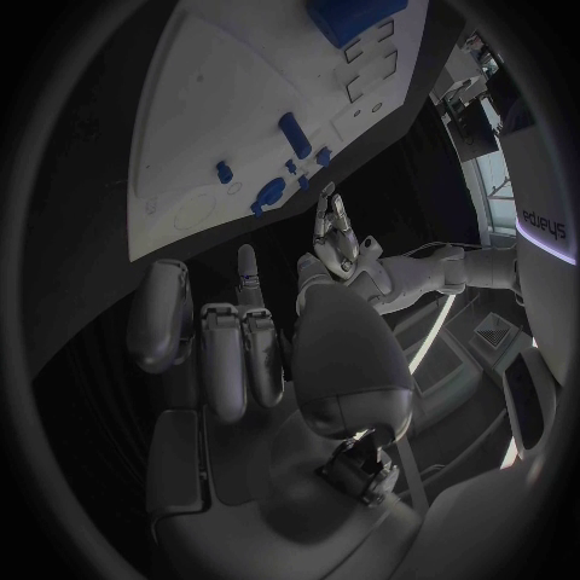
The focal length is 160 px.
<question>Which of pixel (220, 190) and pixel (332, 166) is at the front, depth-wise?</question>
<answer>pixel (220, 190)</answer>
<question>Which of pixel (344, 160) and pixel (271, 195) is at the front, depth-wise?</question>
<answer>pixel (271, 195)</answer>
<question>Which of pixel (357, 150) and pixel (190, 140) is at the front, depth-wise?</question>
<answer>pixel (190, 140)</answer>
<question>How far apart are pixel (225, 135) and pixel (357, 150) in real space, point to point, in cm? Just the number.</question>
<answer>43.5</answer>
